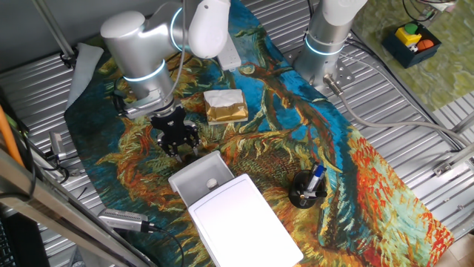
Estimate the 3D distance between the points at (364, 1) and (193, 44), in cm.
49.9
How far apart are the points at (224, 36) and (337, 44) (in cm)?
46.8
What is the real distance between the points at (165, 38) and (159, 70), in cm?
8.3
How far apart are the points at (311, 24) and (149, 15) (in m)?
0.531
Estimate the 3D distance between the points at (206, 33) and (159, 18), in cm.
10.8
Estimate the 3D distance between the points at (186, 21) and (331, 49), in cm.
54.1
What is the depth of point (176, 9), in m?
0.724
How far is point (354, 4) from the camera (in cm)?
90.1
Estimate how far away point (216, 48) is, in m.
0.721
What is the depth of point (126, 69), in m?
0.744
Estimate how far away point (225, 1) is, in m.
0.695
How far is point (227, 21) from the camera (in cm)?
72.1
